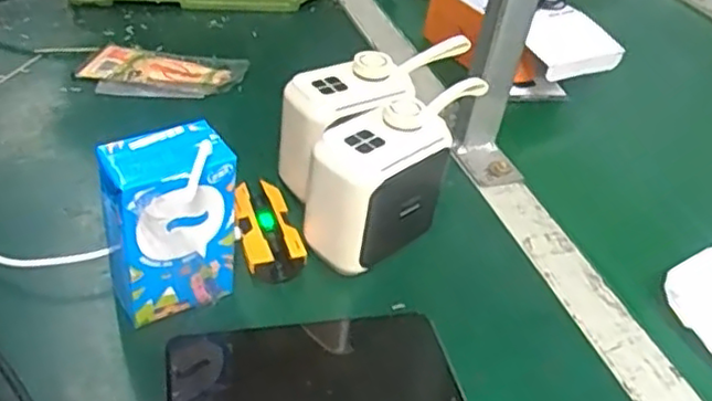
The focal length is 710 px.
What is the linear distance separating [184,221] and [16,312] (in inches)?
5.54

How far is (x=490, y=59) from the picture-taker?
531mm

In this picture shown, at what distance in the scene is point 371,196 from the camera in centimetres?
41.7

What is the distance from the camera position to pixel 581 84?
114.1 cm

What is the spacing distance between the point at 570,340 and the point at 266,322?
18.5cm

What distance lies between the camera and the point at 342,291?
45.3 centimetres

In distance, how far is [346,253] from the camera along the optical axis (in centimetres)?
44.4

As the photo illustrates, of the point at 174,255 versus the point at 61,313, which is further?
the point at 61,313

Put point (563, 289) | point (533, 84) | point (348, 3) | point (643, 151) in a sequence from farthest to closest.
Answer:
point (643, 151)
point (348, 3)
point (533, 84)
point (563, 289)

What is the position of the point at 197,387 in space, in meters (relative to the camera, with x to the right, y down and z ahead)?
(-0.106, 0.124, 0.469)

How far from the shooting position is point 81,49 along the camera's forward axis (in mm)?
676

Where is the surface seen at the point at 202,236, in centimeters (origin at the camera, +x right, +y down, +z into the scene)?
(-8.8, 2.1, 39.7)

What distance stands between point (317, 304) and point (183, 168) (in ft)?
0.43

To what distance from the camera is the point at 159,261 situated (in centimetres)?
38.7

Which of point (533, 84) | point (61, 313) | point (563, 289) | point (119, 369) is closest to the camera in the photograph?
point (119, 369)

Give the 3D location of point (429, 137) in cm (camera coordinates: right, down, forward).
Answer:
(4.5, -3.9, 44.4)

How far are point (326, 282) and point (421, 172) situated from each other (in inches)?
3.67

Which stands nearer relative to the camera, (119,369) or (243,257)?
(119,369)

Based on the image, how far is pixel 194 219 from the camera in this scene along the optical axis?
1.262ft

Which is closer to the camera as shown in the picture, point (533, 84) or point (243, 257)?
point (243, 257)

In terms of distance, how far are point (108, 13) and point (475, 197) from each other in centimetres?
45.6

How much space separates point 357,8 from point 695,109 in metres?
0.53

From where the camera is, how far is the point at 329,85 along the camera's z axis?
47.8cm
